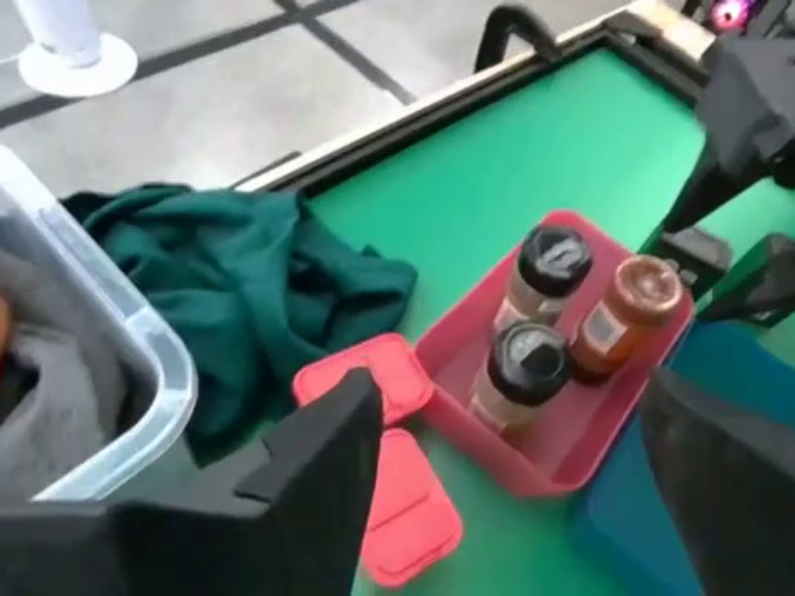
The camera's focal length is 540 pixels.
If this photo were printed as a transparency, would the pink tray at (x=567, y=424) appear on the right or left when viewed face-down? Left
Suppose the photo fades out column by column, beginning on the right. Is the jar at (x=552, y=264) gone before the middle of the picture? Yes
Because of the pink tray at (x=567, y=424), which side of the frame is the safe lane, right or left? Left
